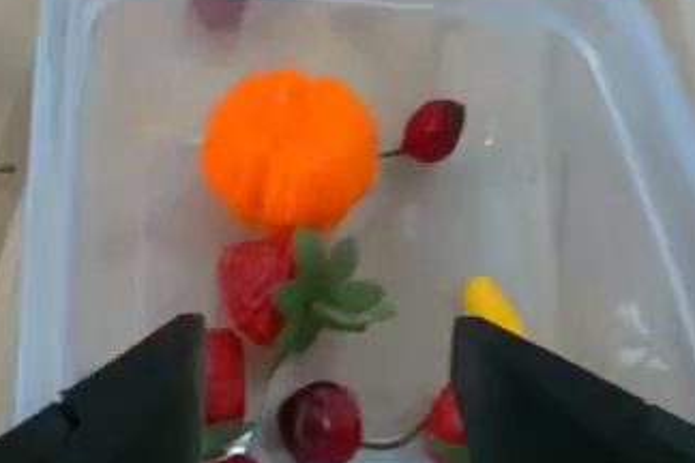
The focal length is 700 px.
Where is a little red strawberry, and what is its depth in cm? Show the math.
Location: (226, 369)
Endpoints: (225, 329), (225, 421)
Size in the image = 421 − 329 = 92 px
Real size ≈ 2.4 cm
Depth = focal length × real size / size in the image = 700 × 2.4 / 92 = 18.3 cm
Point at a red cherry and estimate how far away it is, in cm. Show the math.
Location: (320, 416)
Endpoints: (285, 445), (356, 409)
Size in the image = √((356 − 285)² + (445 − 409)²) = 80 px
Real size ≈ 2.1 cm
Depth = focal length × real size / size in the image = 700 × 2.1 / 80 = 18.4 cm
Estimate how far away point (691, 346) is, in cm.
17.9
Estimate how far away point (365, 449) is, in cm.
20.0
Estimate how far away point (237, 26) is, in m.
0.26
